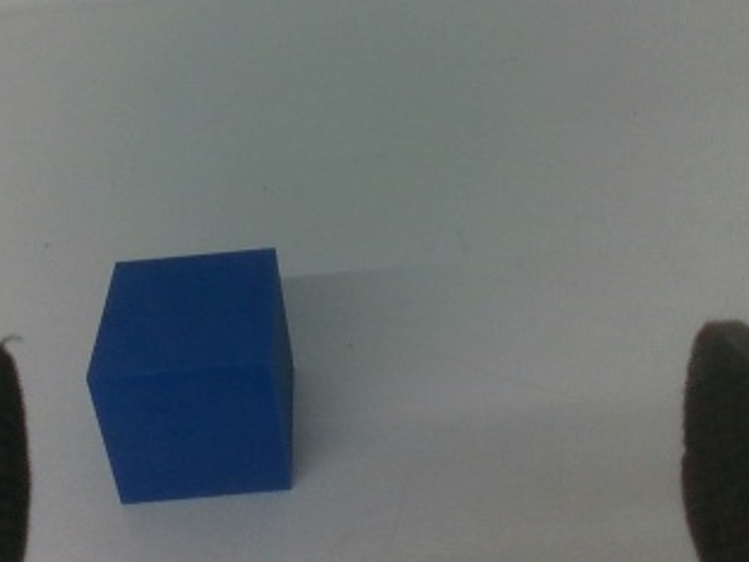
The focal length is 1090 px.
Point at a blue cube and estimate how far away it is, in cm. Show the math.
Pixel: (193, 371)
Edge pixels: (179, 258), (201, 495)
Size in the image = √((201 - 179)² + (495 - 258)²) = 238 px
Real size ≈ 6.8 cm
Depth = focal length · real size / size in the image = 1090 · 6.8 / 238 = 31.1 cm
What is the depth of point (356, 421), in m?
0.335
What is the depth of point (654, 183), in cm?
42.6
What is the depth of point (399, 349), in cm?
36.0
